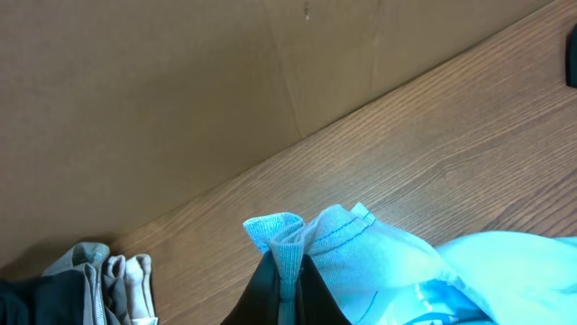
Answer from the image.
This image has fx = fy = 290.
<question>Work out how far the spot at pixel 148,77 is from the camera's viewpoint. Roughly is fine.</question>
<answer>27 cm.</answer>
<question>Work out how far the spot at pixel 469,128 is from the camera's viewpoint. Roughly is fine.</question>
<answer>48 cm.</answer>
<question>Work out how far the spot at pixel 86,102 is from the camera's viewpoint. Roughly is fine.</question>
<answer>26 cm.</answer>
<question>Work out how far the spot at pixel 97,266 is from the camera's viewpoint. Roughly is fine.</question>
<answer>41 cm.</answer>
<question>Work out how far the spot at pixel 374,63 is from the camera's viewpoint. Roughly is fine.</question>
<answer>44 cm.</answer>
